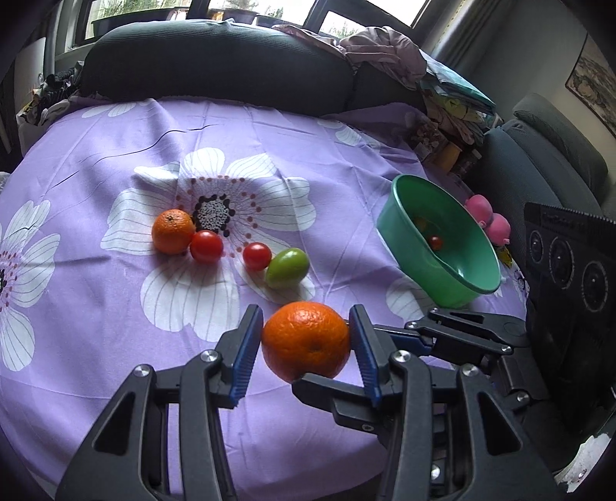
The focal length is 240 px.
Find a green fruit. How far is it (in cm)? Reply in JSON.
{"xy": [288, 268], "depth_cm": 20.5}
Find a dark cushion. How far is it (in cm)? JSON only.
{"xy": [215, 62], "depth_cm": 37.8}
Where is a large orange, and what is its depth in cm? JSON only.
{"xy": [305, 339], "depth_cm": 9.8}
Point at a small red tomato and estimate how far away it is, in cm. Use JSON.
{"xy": [435, 242], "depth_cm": 33.1}
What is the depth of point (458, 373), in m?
0.063
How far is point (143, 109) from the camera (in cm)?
31.4
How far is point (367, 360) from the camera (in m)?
0.080
